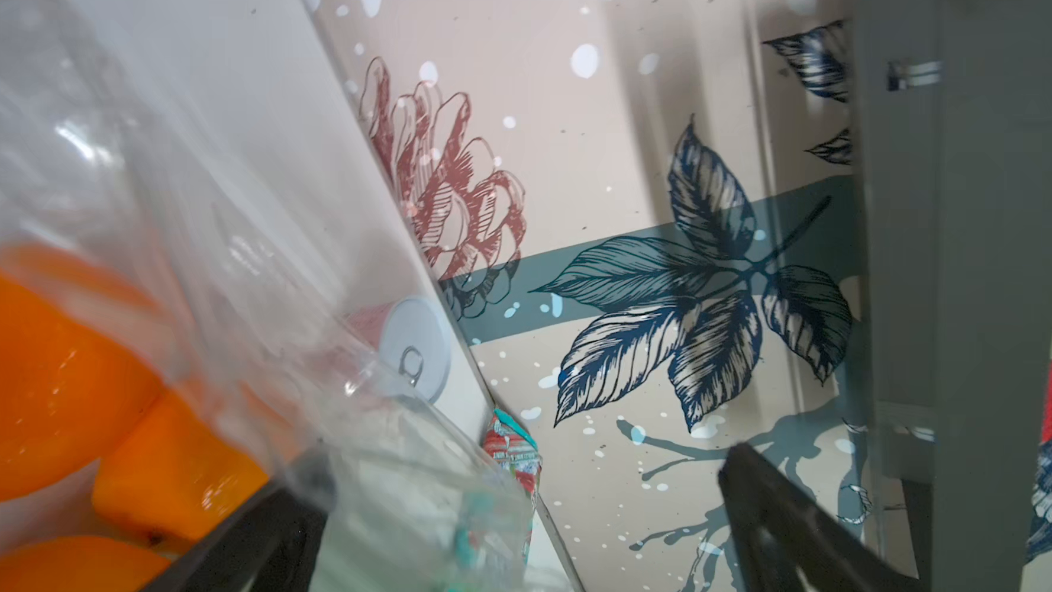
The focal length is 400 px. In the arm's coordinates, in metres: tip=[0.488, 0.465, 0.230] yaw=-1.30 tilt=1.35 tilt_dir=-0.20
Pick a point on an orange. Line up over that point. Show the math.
Orange: at (78, 566)
Spot straight below the gripper: (169, 484)
Offset right in the image ≈ -0.018 m
Offset up in the image ≈ -0.022 m
Image right, in the arm's axes = (cos(yaw), sin(yaw)) = (cos(-1.30), sin(-1.30)) = (0.267, -0.964)
Image up, in the arm's axes = (-sin(yaw), cos(yaw)) = (0.964, 0.267)
Move = offset right × image right + offset up × image up = -0.018 × (0.267, -0.964) + (-0.022) × (0.964, 0.267) = (-0.026, 0.011) m
Target = tip + move = (0.488, 0.465) + (-0.026, 0.011) = (0.462, 0.476) m
Distance to move = √((-0.026)² + 0.011²) = 0.028 m
Lined up already (within 0.02 m)? 0.028 ≥ 0.02, so no
